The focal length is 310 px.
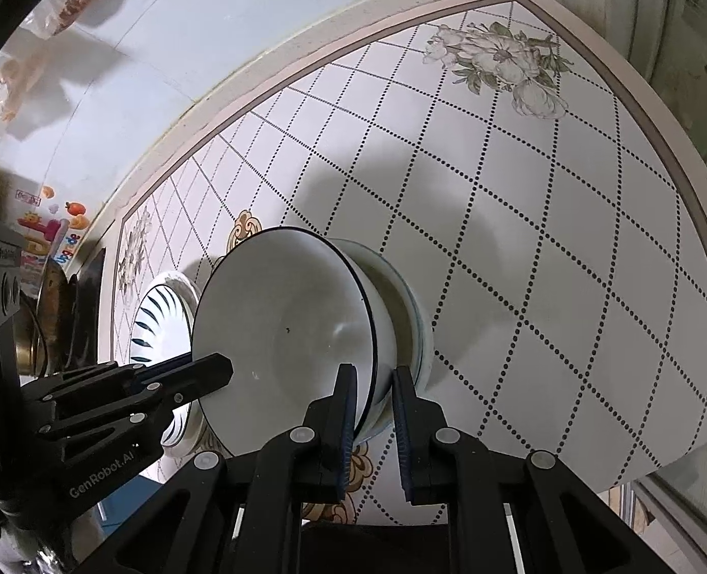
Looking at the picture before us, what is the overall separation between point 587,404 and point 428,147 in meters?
0.229

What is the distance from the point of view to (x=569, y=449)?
150 millimetres

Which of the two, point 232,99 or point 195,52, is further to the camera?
point 232,99

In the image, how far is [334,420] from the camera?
8.6 centimetres

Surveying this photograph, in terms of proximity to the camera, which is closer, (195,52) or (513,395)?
(513,395)

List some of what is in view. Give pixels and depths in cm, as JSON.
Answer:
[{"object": "table", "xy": [577, 253], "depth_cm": 17.2}, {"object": "blue-leaf plate", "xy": [158, 314], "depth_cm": 33.3}]

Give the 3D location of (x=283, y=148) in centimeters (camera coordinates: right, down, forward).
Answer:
(-7.9, -15.3, 32.2)

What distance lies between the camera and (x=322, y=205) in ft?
0.911

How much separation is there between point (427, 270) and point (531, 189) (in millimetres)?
99

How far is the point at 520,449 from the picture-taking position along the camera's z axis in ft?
0.545

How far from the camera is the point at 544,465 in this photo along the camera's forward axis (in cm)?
5.8

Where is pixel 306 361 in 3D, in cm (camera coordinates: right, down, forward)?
(-2.7, 4.3, 17.7)

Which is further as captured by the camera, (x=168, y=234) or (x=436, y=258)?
(x=168, y=234)

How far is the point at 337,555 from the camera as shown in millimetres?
200

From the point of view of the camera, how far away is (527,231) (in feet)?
0.629

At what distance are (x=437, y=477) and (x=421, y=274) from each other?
169 millimetres

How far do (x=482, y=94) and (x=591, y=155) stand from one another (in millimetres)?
110

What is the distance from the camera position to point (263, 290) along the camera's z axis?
0.178 metres
